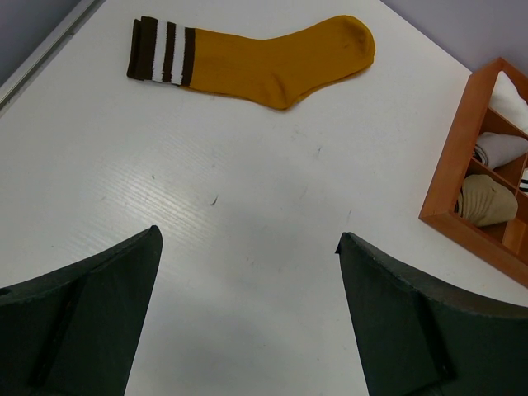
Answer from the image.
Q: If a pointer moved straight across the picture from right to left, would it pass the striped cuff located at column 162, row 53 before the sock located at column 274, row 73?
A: no
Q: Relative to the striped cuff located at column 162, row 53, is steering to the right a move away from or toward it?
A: away from
